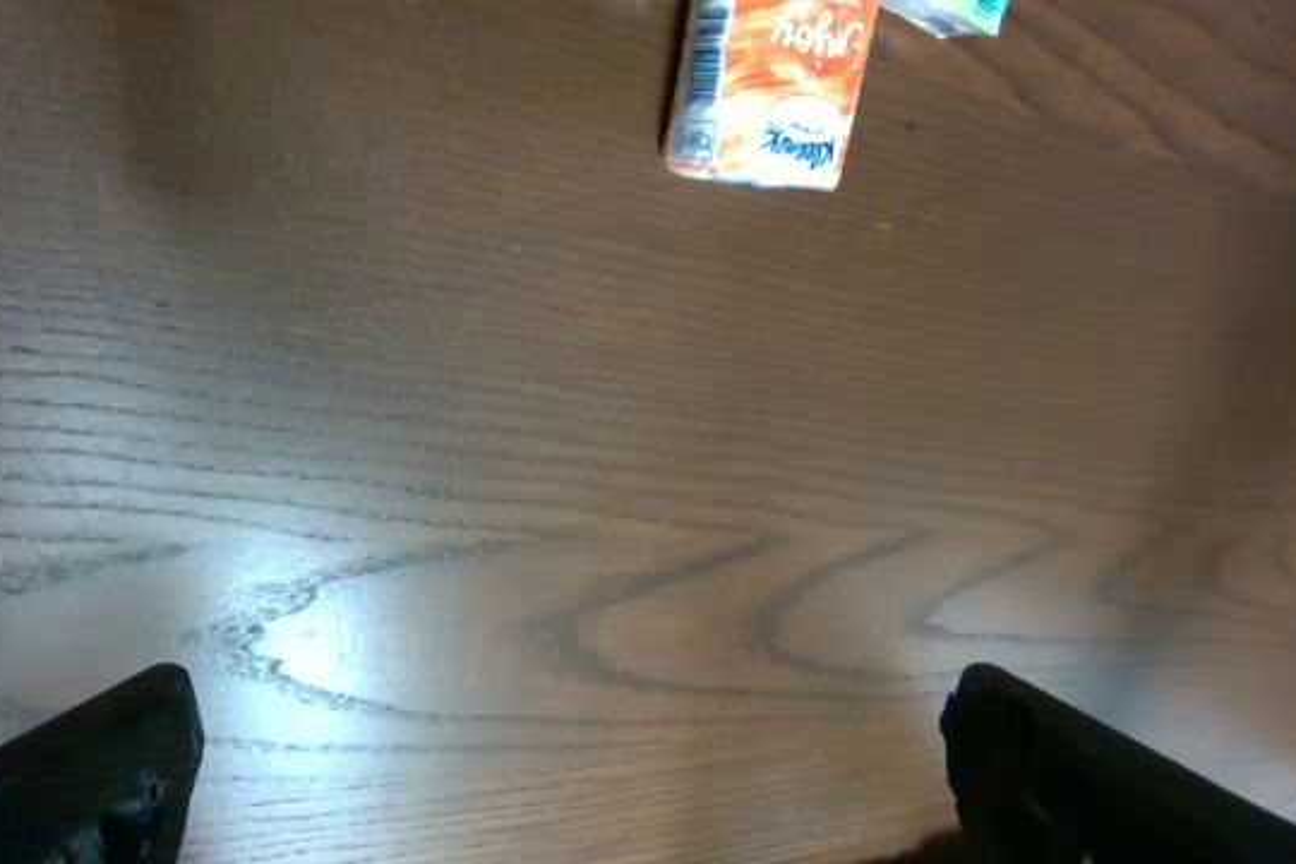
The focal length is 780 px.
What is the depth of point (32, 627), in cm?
22.1
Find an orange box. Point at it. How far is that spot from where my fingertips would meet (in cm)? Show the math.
Where the fingertips would meet: at (556, 710), depth: about 9.5 cm
Orange box: at (776, 51), depth: about 22.0 cm
Forward = object depth - fingertip depth = 22.0 - 9.5 = 12.5 cm
Right of the fingertips: about 6.1 cm
Down from the fingertips: about -14.3 cm
Total distance = sqrt(forward^2 + right^2 + down^2) = sqrt(12.5^2 + 6.1^2 + (-14.3)^2) = 19.9 cm
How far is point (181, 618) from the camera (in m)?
0.24
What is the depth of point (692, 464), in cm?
29.8
